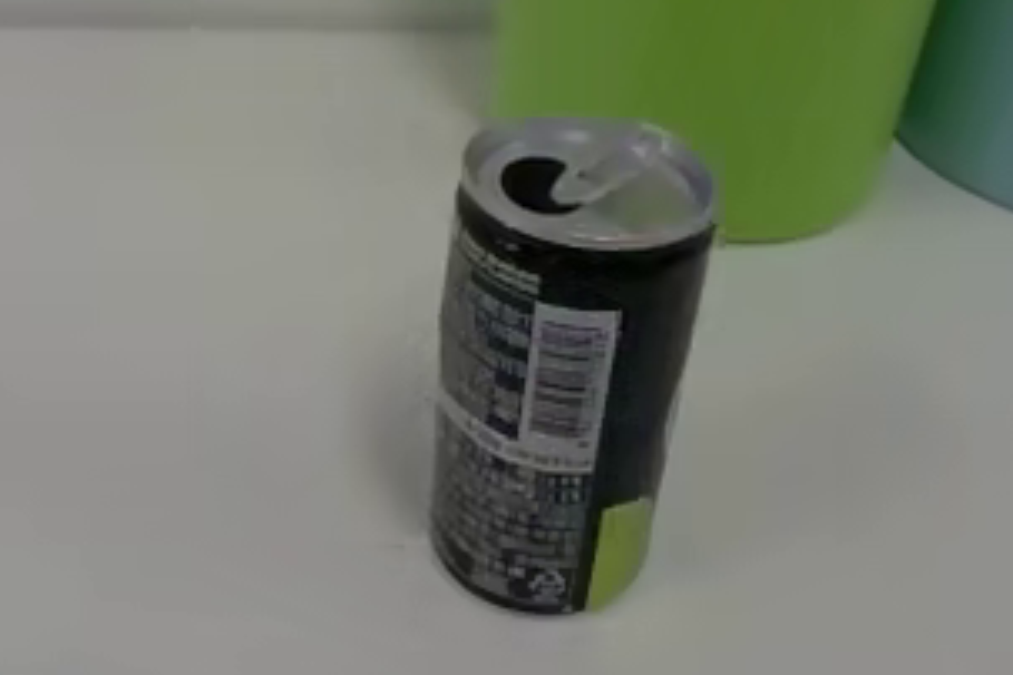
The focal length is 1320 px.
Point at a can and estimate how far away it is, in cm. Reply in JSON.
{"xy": [570, 362], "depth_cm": 25.7}
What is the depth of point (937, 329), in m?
0.427
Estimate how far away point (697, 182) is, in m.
0.270
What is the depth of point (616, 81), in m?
0.422
